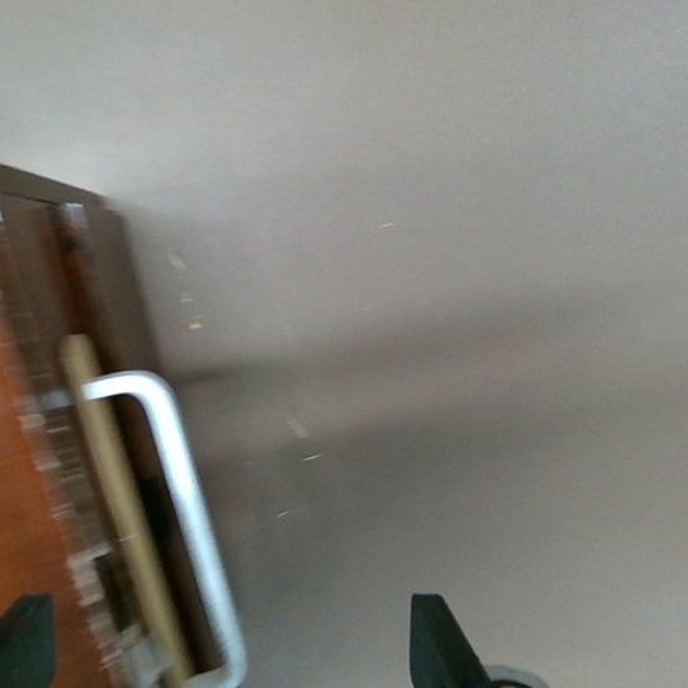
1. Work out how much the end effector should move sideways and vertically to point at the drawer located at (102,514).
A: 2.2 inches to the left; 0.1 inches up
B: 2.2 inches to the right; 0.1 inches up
A
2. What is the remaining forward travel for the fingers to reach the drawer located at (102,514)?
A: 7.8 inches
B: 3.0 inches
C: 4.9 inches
B
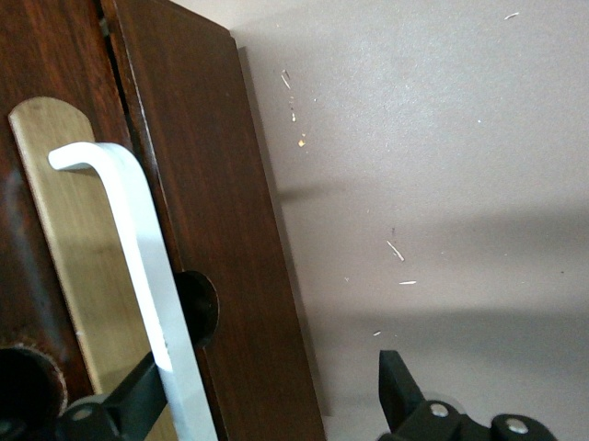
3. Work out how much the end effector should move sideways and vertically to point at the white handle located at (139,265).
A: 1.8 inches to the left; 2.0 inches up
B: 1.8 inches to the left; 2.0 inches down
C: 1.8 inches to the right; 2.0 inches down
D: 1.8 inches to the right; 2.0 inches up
A
